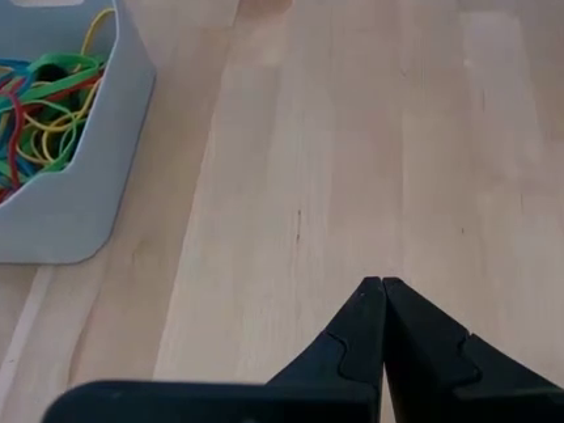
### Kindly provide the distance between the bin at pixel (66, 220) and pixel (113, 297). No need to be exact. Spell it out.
two inches

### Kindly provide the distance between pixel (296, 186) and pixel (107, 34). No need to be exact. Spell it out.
eight inches

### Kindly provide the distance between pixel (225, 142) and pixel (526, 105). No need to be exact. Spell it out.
eight inches

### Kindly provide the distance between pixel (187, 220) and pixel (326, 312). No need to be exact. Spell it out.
four inches

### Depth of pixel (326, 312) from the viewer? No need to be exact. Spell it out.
nine inches

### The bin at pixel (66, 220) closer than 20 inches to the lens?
yes

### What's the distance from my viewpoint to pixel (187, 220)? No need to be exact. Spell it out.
eleven inches

